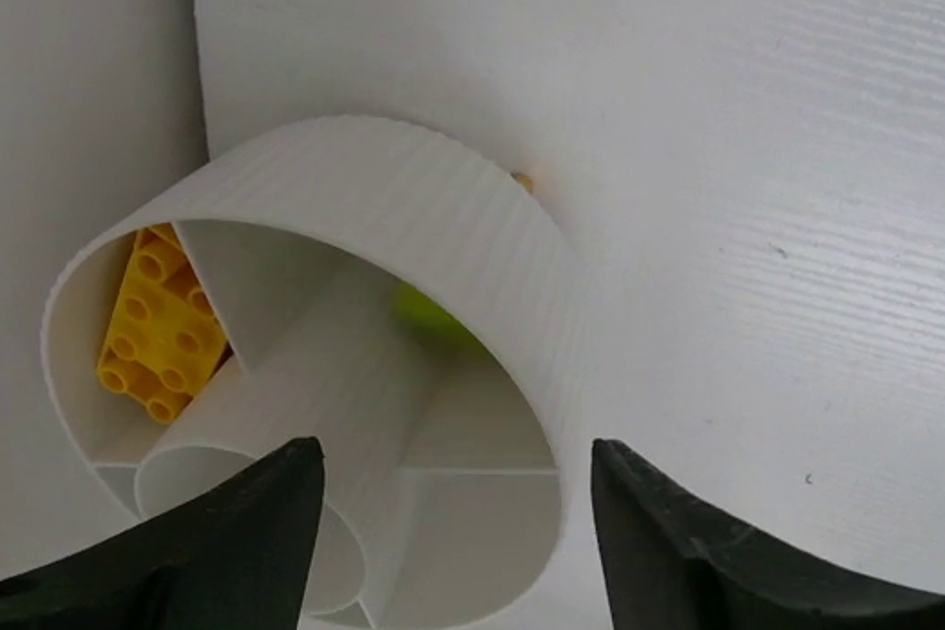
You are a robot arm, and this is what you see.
If the arm reached for the image centre instead of the yellow brick at (158, 319), which way would it be off from the yellow brick at (158, 319), left or right?
A: left
B: right
B
Swinging the camera left or right: which one points it more at the yellow brick at (158, 319)?
A: left
B: right
A
